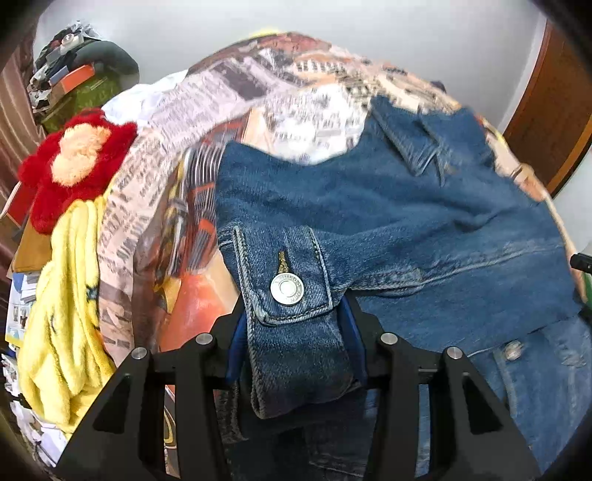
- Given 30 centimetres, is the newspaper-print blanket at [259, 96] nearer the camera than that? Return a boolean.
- False
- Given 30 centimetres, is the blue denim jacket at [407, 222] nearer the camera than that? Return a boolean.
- True
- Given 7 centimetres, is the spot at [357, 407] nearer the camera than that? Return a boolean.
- False
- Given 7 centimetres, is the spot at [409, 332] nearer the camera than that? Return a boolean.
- False
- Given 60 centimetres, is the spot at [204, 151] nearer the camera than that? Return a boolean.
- True
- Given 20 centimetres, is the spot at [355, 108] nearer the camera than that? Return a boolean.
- False
